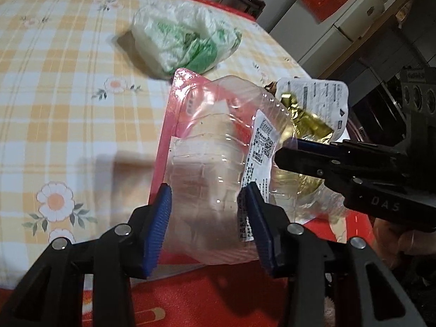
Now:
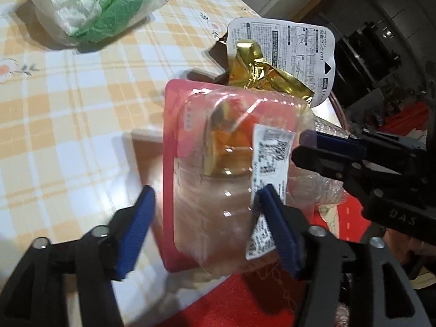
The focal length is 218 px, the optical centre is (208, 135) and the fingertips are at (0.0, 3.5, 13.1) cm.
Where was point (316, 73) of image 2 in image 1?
[333, 117]
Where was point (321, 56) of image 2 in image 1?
[337, 104]
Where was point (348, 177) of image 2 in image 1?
[329, 173]
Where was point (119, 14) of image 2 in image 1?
[201, 63]
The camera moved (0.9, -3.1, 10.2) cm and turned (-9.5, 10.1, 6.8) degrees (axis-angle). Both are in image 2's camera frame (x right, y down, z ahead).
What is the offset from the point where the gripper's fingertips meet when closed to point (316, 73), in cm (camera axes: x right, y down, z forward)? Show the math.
Same point in image 1: (333, 117)
Lens distortion: too large to triangulate
Depth by eye ≈ 23.9 cm
Right of the camera ≈ 13.4 cm
Down from the camera ≈ -7.8 cm
Offset = (right, down, depth) - fingertips = (13.4, -7.8, 23.9) - (0.0, 3.5, 13.1) = (13.4, -11.3, 10.8) cm
Between the fingers? no
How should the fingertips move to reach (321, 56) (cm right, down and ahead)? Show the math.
Same point in image 1: (337, 104)
Lens distortion: too large to triangulate
Depth by eye ≈ 23.2 cm
Right of the camera ≈ 14.0 cm
Down from the camera ≈ -9.8 cm
Offset = (right, down, depth) - fingertips = (14.0, -9.8, 23.2) - (0.0, 3.5, 13.1) = (14.0, -13.3, 10.1) cm
Between the fingers? no
